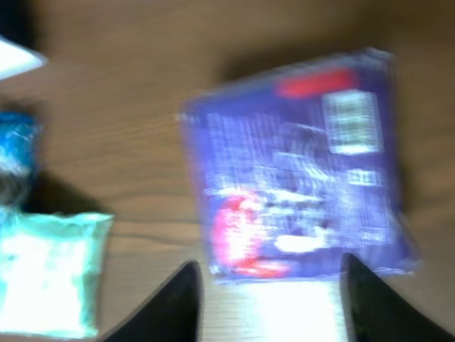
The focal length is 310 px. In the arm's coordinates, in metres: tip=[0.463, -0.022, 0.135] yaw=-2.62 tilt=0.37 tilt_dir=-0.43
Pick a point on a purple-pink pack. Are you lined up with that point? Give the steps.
Purple-pink pack: at (290, 131)
Going straight down, the gripper lands at: (296, 213)
Offset right in the image ≈ -0.004 m
Offset up in the image ≈ 0.046 m
Image right, in the arm's axes = (cos(yaw), sin(yaw)) = (cos(-2.62), sin(-2.62)) = (-0.867, -0.498)
Image up, in the arm's axes = (-sin(yaw), cos(yaw)) = (0.498, -0.867)
Move = offset right × image right + offset up × image up = -0.004 × (-0.867, -0.498) + 0.046 × (0.498, -0.867) = (0.026, -0.038) m
Target = tip + move = (0.463, -0.022) + (0.026, -0.038) = (0.489, -0.060) m
Distance to move = √(0.026² + (-0.038)²) = 0.046 m
Lined up (within 0.02 m)? 0.046 ≥ 0.02, so no
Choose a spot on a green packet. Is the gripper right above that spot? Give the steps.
Green packet: at (45, 265)
Going straight down, the gripper lands at: (296, 213)
Offset right in the image ≈ -0.222 m
Offset up in the image ≈ -0.071 m
Image right, in the arm's axes = (cos(yaw), sin(yaw)) = (cos(-2.62), sin(-2.62)) = (-0.867, -0.498)
Image up, in the arm's axes = (-sin(yaw), cos(yaw)) = (0.498, -0.867)
Move = offset right × image right + offset up × image up = -0.222 × (-0.867, -0.498) + (-0.071) × (0.498, -0.867) = (0.157, 0.172) m
Target = tip + move = (0.463, -0.022) + (0.157, 0.172) = (0.620, 0.150) m
Distance to move = √(0.157² + 0.172²) = 0.233 m
Lined up (within 0.02 m)? 0.233 ≥ 0.02, so no
